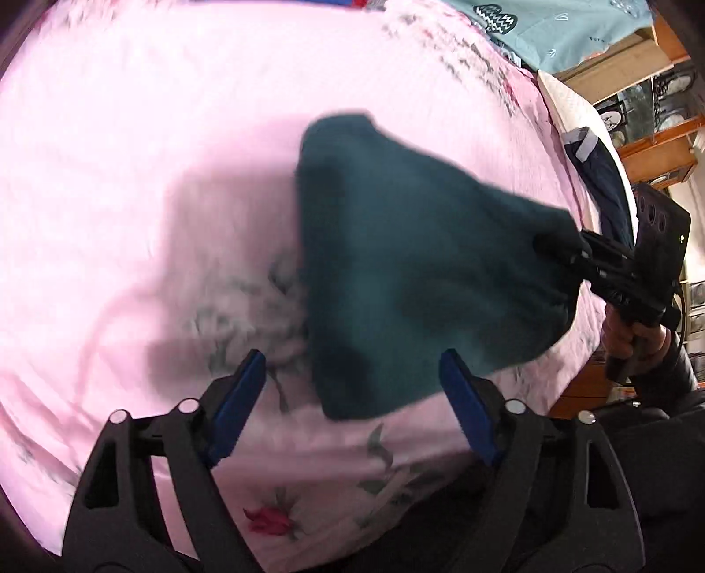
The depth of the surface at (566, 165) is 51.7 centimeters.
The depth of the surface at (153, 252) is 13.0 centimeters.
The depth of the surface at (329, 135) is 16.9 centimeters.
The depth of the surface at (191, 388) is 13.1 centimeters.
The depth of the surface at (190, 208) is 14.2 centimeters.
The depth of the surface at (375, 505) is 16.5 centimeters.
